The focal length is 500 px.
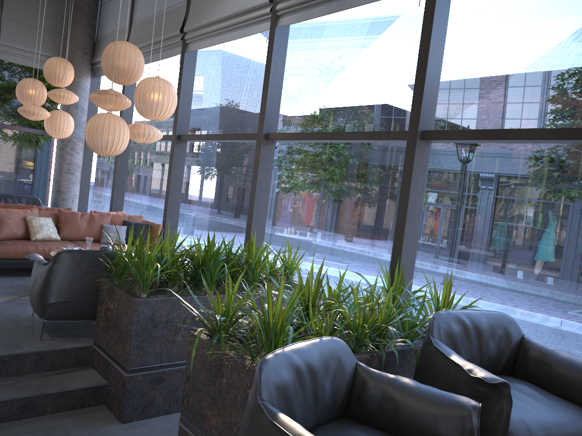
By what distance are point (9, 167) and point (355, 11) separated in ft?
52.2

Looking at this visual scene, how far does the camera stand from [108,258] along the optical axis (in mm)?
4200

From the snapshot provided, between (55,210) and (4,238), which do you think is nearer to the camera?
(4,238)

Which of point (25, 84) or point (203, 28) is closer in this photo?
point (203, 28)

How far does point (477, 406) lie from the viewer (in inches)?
87.2

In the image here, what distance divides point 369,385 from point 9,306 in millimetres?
3894

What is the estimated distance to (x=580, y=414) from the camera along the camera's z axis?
8.68ft

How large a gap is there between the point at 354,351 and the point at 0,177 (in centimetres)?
1751

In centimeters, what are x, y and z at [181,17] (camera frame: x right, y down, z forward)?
(-156, -286, 720)

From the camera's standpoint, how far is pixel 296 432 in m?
1.76

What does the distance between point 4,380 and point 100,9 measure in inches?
329

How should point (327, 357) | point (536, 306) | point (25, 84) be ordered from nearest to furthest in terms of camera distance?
1. point (327, 357)
2. point (536, 306)
3. point (25, 84)

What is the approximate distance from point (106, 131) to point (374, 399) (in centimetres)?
416

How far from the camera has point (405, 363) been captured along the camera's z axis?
10.3 feet

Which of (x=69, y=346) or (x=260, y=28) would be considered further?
(x=260, y=28)

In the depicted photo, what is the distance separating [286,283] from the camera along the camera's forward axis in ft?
15.4

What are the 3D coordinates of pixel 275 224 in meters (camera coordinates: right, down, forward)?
(-0.17, 0.07, 5.62)

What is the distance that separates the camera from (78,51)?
9.61 m

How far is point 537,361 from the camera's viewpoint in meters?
3.06

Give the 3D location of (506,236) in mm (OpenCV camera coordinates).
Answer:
(1545, 132, 3609)

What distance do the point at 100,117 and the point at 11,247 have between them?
2.00 metres

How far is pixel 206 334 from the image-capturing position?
2949 mm

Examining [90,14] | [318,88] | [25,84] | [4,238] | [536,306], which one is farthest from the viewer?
[90,14]
